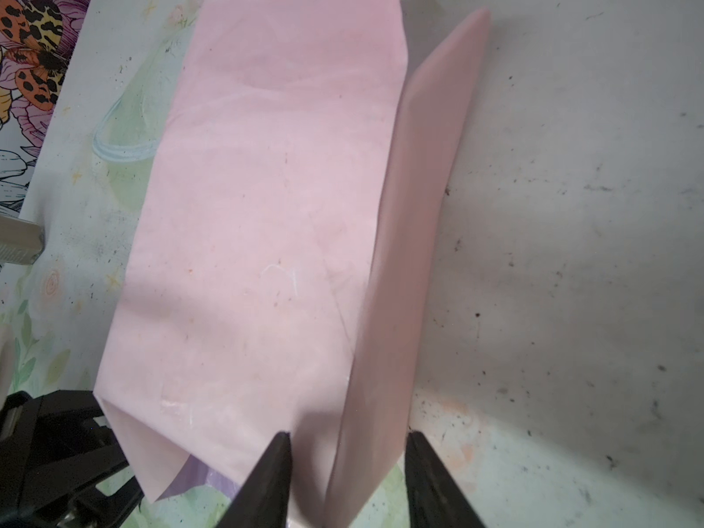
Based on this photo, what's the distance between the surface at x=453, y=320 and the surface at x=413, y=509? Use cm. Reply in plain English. The real-world distance between the surface at x=453, y=320 and the surface at x=413, y=509 is approximately 9.0 cm.
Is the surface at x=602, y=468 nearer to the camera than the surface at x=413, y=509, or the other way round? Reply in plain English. Comparing the surface at x=413, y=509 and the surface at x=602, y=468, the smaller distance from the camera belongs to the surface at x=413, y=509.
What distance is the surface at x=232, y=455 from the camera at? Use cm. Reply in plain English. The distance from the camera to the surface at x=232, y=455 is 10.1 cm.
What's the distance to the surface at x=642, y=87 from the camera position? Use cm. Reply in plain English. The surface at x=642, y=87 appears at a camera distance of 14.2 cm.
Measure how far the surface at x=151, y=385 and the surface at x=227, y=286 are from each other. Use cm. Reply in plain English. The surface at x=151, y=385 and the surface at x=227, y=286 are 5.5 cm apart.
